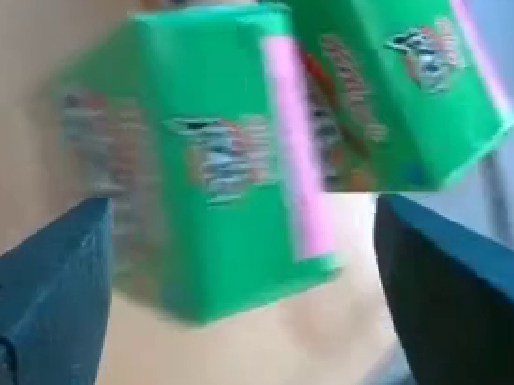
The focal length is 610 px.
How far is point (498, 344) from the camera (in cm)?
7.0
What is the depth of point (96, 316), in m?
0.09
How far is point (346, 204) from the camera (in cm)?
30.8
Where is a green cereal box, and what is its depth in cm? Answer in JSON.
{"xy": [184, 94], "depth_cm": 13.4}
